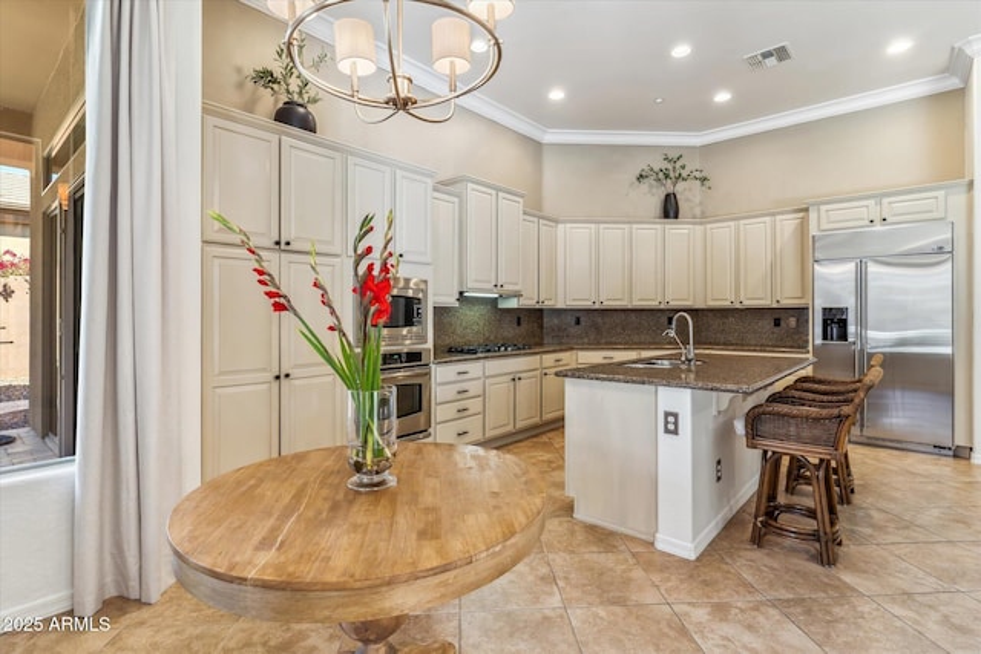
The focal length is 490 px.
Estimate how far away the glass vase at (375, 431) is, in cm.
130.7
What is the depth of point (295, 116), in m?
3.074
